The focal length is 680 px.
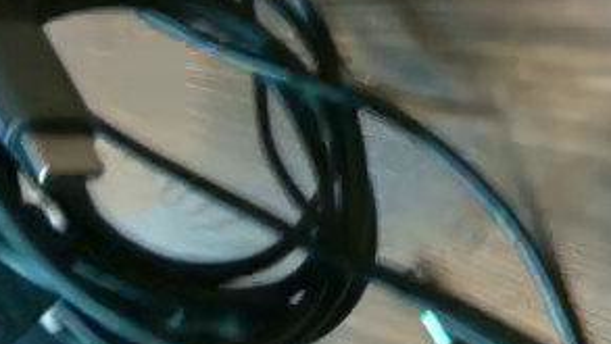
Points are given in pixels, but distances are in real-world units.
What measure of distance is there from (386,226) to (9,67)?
14.2 centimetres

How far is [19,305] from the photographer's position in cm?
12.0

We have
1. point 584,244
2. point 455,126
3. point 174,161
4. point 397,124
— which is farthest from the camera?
point 174,161

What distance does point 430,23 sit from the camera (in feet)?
0.545

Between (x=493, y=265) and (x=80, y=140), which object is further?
(x=493, y=265)

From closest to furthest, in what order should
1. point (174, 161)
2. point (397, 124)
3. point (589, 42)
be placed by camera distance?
point (589, 42) → point (397, 124) → point (174, 161)

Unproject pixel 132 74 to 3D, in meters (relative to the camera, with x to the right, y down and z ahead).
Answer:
(-0.091, -0.052, 0.378)

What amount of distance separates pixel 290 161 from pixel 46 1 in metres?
0.152

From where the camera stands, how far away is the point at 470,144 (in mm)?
171

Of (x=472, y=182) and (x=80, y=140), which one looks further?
(x=472, y=182)

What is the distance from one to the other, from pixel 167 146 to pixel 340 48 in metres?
0.197

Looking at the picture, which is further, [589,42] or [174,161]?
[174,161]

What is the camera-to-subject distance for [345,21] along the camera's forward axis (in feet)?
0.641

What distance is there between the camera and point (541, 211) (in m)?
0.158

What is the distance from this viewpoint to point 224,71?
27.8cm

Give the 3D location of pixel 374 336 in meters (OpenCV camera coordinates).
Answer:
(0.027, 0.065, 0.262)

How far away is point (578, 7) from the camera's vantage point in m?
0.129

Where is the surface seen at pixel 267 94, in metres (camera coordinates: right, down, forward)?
(-0.013, -0.028, 0.254)

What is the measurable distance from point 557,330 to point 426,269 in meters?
0.051

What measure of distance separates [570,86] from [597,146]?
14mm

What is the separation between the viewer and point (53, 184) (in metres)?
0.100

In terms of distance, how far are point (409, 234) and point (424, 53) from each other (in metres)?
0.063

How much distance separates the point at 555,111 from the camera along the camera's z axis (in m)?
0.143
